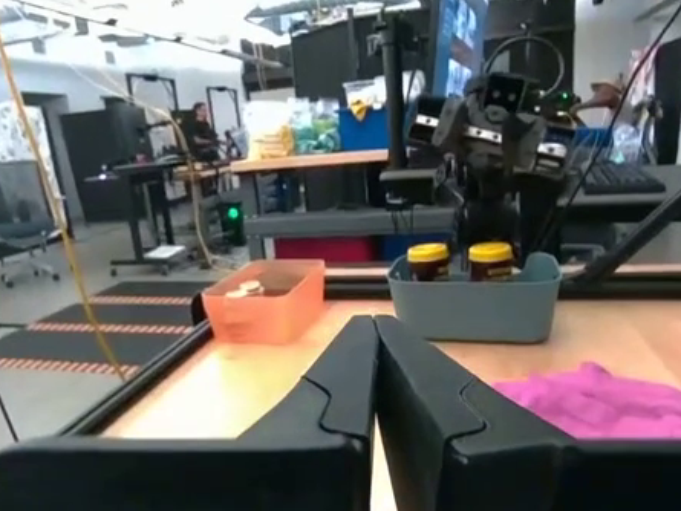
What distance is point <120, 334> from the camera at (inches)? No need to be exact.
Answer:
approximately 120 in
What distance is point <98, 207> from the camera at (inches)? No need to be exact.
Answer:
approximately 227 in
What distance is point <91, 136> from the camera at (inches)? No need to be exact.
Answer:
approximately 207 in
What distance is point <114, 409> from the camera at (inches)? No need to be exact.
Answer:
approximately 19 in
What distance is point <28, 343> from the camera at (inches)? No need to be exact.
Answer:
approximately 119 in
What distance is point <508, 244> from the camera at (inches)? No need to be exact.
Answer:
approximately 28 in
